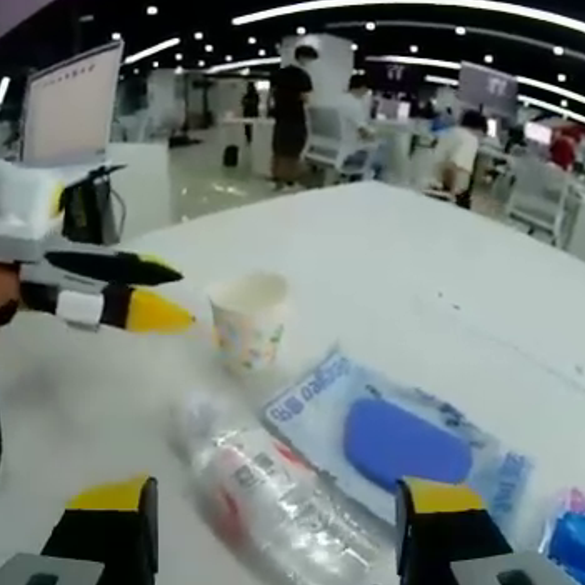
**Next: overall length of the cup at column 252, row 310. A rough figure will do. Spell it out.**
eighty-four millimetres

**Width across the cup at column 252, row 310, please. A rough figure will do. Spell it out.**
sixty millimetres

